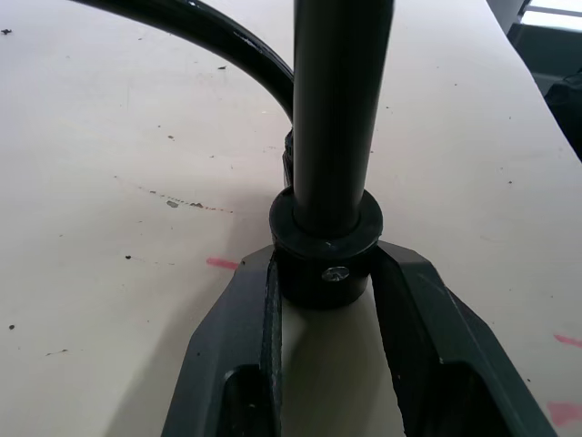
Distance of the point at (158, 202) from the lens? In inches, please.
I'd say 4.8 inches.
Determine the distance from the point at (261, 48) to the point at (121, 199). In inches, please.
Around 3.0 inches, point to point.
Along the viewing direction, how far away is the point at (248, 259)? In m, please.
0.086 meters.
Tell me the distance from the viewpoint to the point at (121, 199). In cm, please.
Estimated at 12.2 centimeters.
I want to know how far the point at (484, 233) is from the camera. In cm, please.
It's 12.4 centimeters away.
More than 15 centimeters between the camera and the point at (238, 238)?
No.
